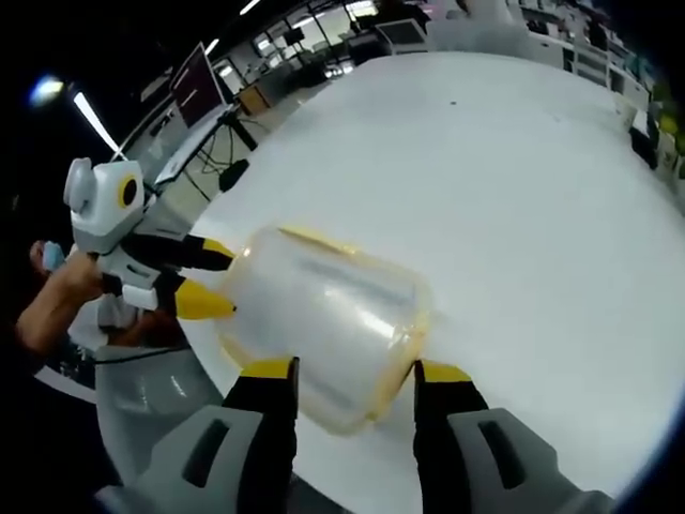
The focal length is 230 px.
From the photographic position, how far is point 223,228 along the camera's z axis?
0.39 meters

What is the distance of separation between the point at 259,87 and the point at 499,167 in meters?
5.14

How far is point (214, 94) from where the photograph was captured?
41.7cm

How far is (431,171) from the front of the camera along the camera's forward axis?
0.26 m

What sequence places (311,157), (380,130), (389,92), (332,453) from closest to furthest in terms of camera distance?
1. (332,453)
2. (380,130)
3. (311,157)
4. (389,92)

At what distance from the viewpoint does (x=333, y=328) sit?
0.17 m

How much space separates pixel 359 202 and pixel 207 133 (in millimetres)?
496

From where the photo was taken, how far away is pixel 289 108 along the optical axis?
3168mm

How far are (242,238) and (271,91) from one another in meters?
5.02

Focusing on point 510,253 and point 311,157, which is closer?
point 510,253

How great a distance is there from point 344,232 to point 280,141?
0.39 m

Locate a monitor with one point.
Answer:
(199, 74)

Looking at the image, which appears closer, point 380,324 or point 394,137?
point 380,324

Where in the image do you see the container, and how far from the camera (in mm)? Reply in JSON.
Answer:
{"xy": [320, 315], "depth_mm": 179}

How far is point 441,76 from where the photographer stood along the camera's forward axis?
407 mm

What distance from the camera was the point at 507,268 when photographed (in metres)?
0.17

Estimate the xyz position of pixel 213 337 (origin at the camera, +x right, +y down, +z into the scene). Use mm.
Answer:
(-197, 111, 267)

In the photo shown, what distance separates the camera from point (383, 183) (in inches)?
10.84

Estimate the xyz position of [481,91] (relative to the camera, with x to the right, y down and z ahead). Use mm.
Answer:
(272, -354, 319)
